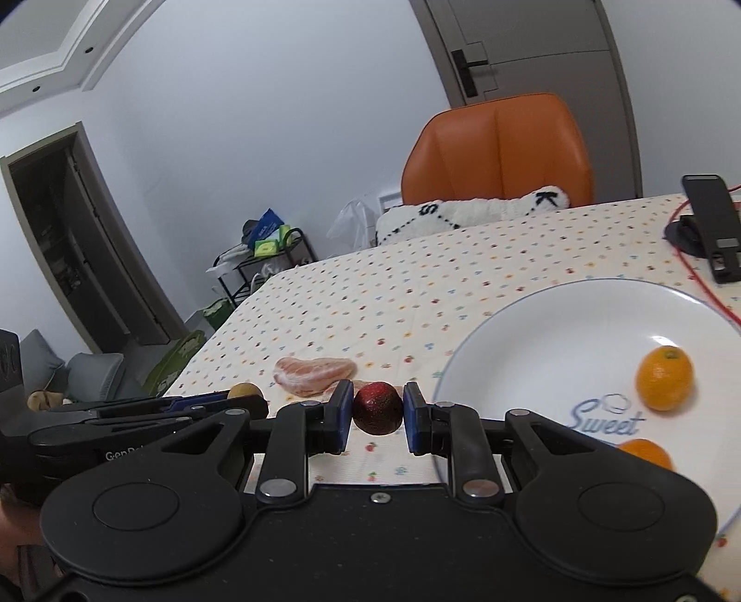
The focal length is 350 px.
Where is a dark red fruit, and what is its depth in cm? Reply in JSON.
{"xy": [376, 404], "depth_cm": 12.3}
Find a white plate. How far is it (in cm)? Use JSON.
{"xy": [562, 354], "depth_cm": 21.6}
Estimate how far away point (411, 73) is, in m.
1.334
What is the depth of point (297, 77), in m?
1.449
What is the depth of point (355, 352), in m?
0.326
